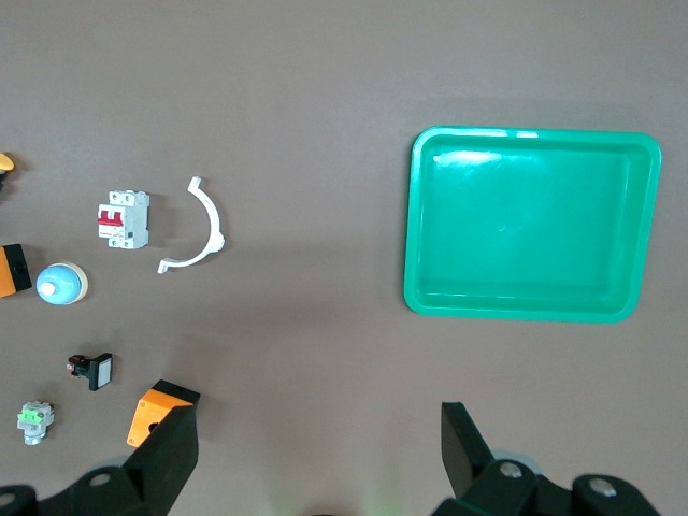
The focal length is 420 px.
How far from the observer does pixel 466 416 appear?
0.434 ft

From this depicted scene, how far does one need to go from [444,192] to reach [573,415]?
1.332 ft

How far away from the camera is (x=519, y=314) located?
1.945ft

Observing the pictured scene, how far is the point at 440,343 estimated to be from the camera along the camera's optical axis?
63.2cm

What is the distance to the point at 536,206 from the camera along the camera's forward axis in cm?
59.0

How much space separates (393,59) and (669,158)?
0.405 meters

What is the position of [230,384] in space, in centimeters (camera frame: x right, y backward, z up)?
(-18.4, -65.8, -19.8)

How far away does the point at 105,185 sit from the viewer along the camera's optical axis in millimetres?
606

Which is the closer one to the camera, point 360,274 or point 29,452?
point 360,274

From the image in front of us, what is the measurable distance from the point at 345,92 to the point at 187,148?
238 millimetres

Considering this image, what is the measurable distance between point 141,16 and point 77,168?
23.2 centimetres

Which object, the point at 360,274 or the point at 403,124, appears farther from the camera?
the point at 360,274

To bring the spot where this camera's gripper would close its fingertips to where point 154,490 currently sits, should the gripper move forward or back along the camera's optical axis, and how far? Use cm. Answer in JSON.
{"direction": "back", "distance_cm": 4.8}

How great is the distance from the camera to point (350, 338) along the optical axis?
63.6cm

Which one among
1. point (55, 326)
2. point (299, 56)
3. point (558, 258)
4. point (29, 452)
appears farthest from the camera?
point (29, 452)

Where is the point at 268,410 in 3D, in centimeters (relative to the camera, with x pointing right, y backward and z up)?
(-12.5, -66.4, -24.1)

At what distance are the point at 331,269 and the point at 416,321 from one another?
151mm

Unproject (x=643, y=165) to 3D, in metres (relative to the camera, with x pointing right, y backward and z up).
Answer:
(0.401, -0.556, 0.128)

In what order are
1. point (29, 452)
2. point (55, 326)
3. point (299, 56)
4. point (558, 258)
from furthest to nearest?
point (29, 452) > point (55, 326) > point (558, 258) > point (299, 56)

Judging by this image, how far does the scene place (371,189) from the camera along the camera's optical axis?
23.40 inches

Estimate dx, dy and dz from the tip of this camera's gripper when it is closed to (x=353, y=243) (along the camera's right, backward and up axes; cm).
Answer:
(2.0, -44.6, 8.3)

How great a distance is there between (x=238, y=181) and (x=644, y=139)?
0.553 m

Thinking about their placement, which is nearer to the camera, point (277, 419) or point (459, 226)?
point (459, 226)

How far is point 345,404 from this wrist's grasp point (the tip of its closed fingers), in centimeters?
52.2

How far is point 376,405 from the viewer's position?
25.81 inches

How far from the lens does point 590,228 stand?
23.33 inches

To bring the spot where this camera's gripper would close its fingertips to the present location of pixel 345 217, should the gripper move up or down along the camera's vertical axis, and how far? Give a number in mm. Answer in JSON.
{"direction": "up", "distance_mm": 120}
